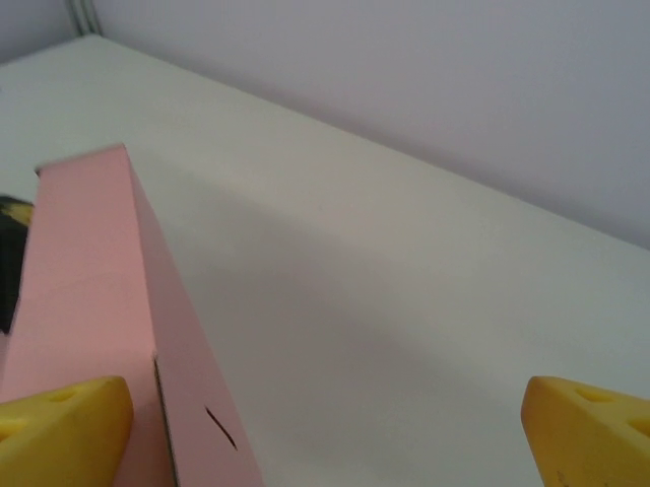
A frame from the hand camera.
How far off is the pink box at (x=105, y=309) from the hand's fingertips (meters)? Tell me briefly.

About 0.085 metres from the pink box at (x=105, y=309).

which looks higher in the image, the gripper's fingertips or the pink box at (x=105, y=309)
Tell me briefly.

In the image, the pink box at (x=105, y=309) appears higher than the gripper's fingertips.

